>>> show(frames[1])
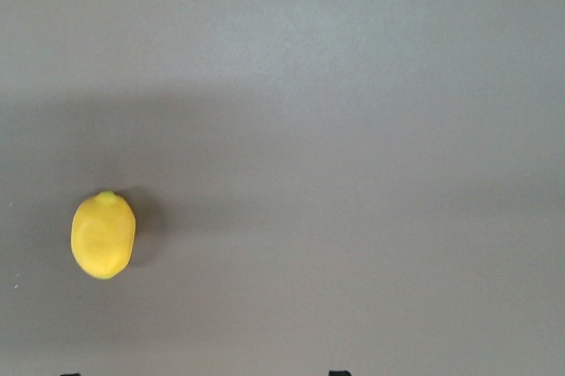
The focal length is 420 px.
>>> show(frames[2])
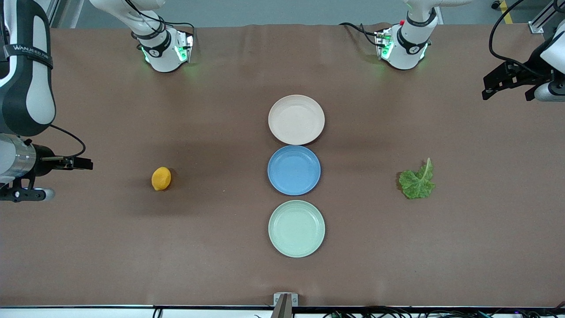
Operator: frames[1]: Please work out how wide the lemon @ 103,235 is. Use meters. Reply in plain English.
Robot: roughly 0.063 m
